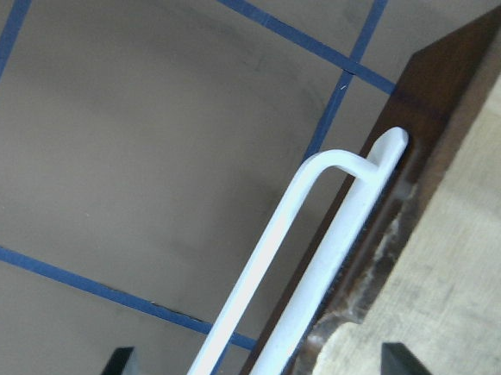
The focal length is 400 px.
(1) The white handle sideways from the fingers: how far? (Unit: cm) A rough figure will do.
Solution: 5 centimeters to the right
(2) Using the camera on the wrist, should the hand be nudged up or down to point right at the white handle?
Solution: up
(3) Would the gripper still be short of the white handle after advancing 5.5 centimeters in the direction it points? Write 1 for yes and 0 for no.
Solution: 0
